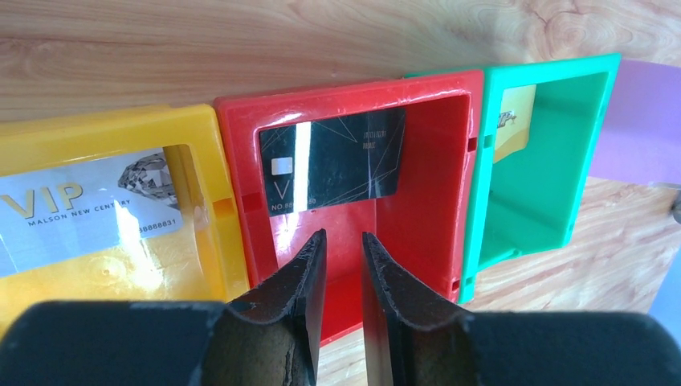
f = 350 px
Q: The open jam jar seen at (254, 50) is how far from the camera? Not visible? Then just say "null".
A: null
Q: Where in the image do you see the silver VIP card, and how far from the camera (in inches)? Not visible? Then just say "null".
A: (79, 212), 6 inches
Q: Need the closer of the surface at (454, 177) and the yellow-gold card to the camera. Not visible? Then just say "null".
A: the surface at (454, 177)
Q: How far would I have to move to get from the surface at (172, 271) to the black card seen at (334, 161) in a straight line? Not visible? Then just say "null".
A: 4 inches
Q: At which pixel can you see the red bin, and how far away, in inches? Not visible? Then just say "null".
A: (418, 200), 8 inches
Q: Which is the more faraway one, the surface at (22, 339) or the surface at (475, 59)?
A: the surface at (475, 59)
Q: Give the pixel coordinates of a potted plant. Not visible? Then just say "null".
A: null
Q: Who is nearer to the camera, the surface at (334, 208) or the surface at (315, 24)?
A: the surface at (315, 24)
